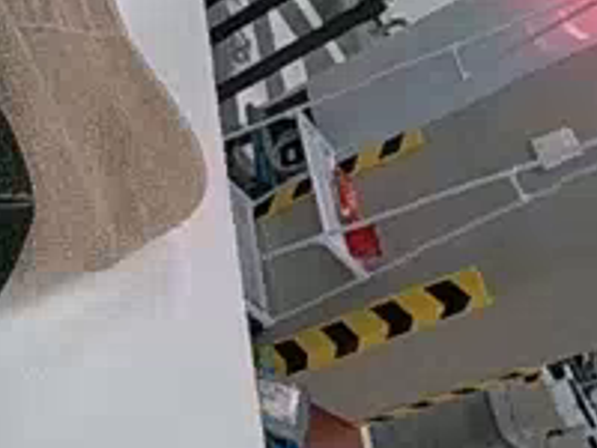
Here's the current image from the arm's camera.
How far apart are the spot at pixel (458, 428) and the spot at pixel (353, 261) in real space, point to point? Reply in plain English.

A string stretched from the spot at pixel (458, 428) to the spot at pixel (353, 261) would measure 3.10 m.

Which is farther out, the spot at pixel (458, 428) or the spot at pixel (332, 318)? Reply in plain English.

Of the spot at pixel (458, 428) and the spot at pixel (332, 318), the more remote from the camera is the spot at pixel (458, 428).

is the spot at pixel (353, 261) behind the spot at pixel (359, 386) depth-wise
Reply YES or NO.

NO

